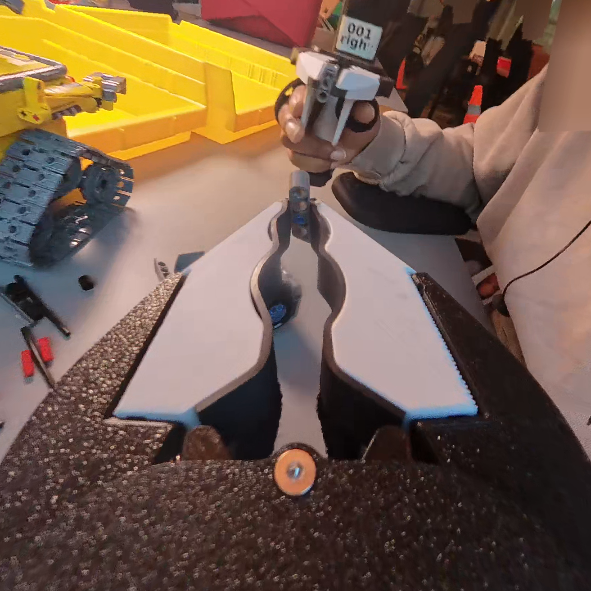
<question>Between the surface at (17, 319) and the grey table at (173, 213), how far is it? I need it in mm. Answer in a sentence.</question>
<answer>The vector from the grey table at (173, 213) to the surface at (17, 319) has a length of 158 mm.</answer>
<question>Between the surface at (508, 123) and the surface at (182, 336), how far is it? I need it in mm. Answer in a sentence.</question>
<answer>The vector from the surface at (182, 336) to the surface at (508, 123) has a length of 435 mm.</answer>
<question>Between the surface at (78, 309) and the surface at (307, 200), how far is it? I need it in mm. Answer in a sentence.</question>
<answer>The vector from the surface at (307, 200) to the surface at (78, 309) has a length of 188 mm.</answer>
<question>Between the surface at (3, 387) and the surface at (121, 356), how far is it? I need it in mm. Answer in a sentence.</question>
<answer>The vector from the surface at (121, 356) to the surface at (3, 387) has a length of 171 mm.</answer>
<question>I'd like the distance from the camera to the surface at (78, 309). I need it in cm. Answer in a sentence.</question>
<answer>The camera sees the surface at (78, 309) at a depth of 24.3 cm.</answer>
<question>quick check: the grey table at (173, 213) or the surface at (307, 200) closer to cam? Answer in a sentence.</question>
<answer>The nearer to the camera, of the grey table at (173, 213) and the surface at (307, 200), is the surface at (307, 200).</answer>
